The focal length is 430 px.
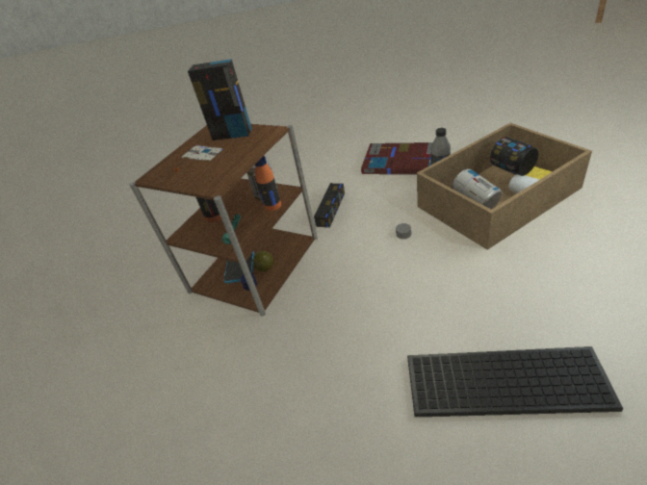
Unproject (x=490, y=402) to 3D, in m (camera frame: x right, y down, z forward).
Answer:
(0.309, 0.296, 0.804)

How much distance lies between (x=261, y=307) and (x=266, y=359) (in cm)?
13.4

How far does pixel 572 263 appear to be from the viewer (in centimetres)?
104.0

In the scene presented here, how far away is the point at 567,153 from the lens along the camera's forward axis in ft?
3.990

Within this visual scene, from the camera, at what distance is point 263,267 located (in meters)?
1.145

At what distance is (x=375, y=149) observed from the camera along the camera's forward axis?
5.058ft

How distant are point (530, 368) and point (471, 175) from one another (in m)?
0.515

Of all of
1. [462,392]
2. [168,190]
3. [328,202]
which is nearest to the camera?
[462,392]

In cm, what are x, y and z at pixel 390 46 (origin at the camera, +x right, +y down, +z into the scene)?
(37.0, -108.9, 240.3)

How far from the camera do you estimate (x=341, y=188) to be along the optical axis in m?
1.366

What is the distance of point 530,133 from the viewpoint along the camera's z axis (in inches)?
50.60

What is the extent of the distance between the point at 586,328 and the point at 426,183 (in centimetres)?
52.5

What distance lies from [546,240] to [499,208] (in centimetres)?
17.5

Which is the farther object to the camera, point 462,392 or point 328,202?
point 328,202

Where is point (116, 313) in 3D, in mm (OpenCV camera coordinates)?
(-564, 192, 1161)

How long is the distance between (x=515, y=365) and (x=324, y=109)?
4.633 ft

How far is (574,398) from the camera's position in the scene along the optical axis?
2.570 feet

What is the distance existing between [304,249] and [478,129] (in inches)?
32.78

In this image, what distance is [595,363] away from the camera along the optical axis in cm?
82.7

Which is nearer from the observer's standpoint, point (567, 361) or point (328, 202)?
point (567, 361)

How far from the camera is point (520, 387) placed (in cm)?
81.8

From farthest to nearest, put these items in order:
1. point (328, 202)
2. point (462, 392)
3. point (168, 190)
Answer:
point (328, 202)
point (168, 190)
point (462, 392)
